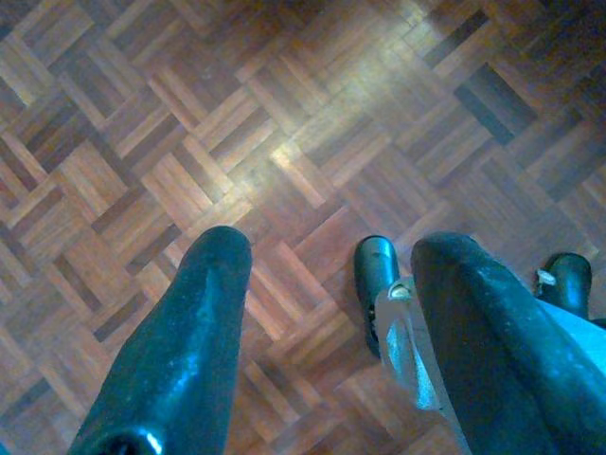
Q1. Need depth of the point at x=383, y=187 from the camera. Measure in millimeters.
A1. About 644 millimeters.

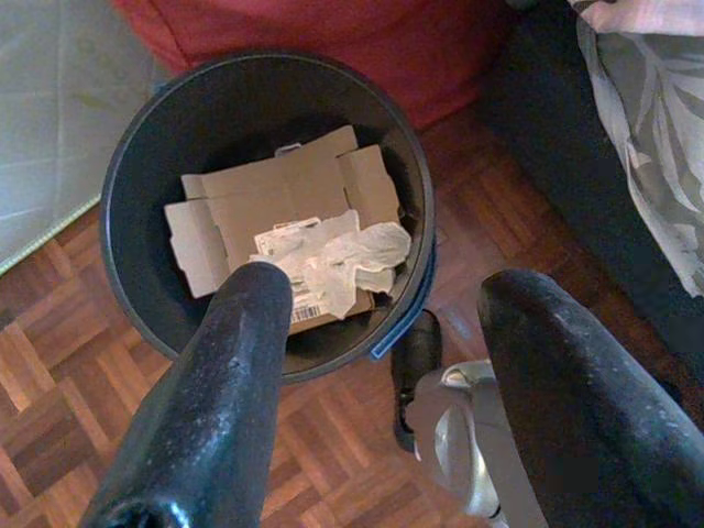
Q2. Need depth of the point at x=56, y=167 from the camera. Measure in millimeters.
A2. About 574 millimeters.

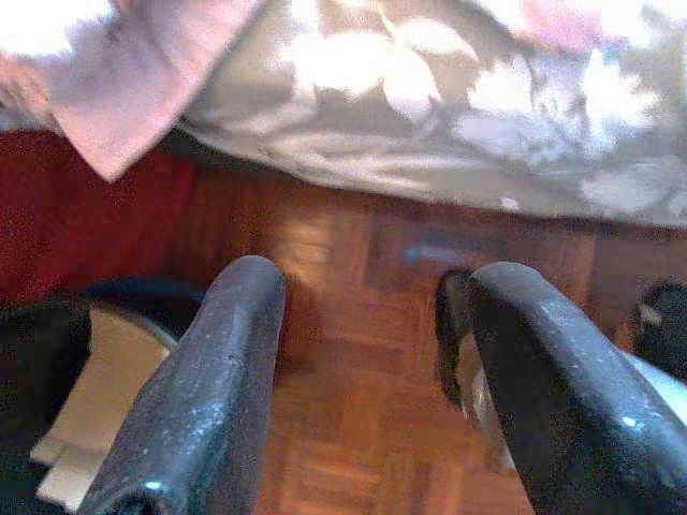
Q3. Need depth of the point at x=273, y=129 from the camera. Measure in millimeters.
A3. About 284 millimeters.

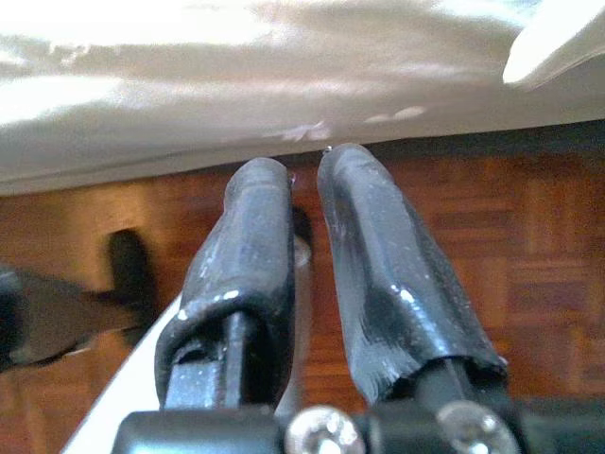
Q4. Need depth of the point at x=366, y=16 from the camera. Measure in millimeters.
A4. About 182 millimeters.

